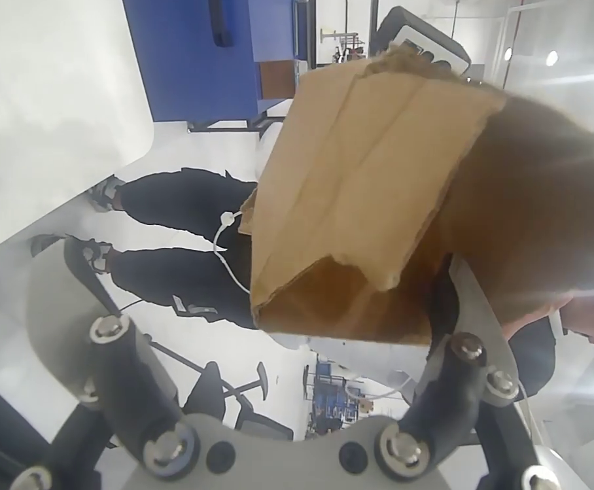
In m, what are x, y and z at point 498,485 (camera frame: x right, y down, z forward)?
(0.047, 0.056, 0.070)

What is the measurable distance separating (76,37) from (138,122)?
0.14 m

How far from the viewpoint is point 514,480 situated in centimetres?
6.8

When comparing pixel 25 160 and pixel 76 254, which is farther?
pixel 25 160

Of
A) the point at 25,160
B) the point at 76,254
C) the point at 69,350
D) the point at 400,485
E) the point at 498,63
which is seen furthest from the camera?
the point at 498,63

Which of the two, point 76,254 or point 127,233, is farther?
point 127,233

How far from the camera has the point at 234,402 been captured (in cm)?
204.1

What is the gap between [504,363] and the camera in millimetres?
83

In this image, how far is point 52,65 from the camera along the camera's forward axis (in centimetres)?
33.8

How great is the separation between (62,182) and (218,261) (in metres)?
0.55

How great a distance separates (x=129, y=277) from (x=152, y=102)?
2.063ft

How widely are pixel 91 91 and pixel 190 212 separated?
0.56m

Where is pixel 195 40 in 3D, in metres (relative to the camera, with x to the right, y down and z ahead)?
(-0.188, -0.379, 0.560)

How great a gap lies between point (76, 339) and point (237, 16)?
63.9cm

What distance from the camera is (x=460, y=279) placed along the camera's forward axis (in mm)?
107

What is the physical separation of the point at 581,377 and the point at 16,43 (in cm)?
637.2

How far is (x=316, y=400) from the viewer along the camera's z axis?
5828 millimetres

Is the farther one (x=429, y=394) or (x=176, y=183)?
(x=176, y=183)

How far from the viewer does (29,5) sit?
301 millimetres

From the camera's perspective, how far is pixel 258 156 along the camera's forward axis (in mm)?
3285

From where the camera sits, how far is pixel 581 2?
4145mm

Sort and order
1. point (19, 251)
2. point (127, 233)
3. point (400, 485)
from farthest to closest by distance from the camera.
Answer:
point (127, 233) → point (19, 251) → point (400, 485)

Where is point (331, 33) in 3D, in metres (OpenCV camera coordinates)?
(0.589, -3.623, 5.211)
